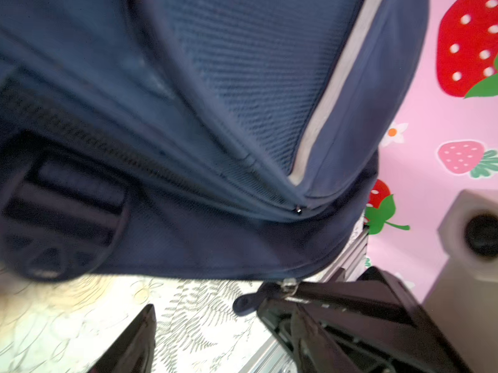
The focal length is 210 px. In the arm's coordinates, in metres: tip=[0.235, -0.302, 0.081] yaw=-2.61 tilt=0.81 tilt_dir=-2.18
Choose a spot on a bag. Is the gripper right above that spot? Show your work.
Bag: at (226, 95)
Spot straight below the gripper: (151, 261)
Gap right in the image ≈ -0.005 m, after correcting for the viewing angle (in raw pixels, the point is right of the landing spot)
Gap up in the image ≈ 0.086 m
Image right, in the arm's axes = (cos(yaw), sin(yaw)) = (cos(-2.61), sin(-2.61)) = (-0.862, -0.507)
Image up, in the arm's axes = (-sin(yaw), cos(yaw)) = (0.507, -0.862)
Move = gap right × image right + gap up × image up = -0.005 × (-0.862, -0.507) + 0.086 × (0.507, -0.862) = (0.048, -0.072) m
New position = tip + move = (0.235, -0.302) + (0.048, -0.072) = (0.283, -0.374) m
Length of the move = √(0.048² + (-0.072)²) = 0.087 m
Lined up (within 0.02 m)? 0.087 ≥ 0.02, so no
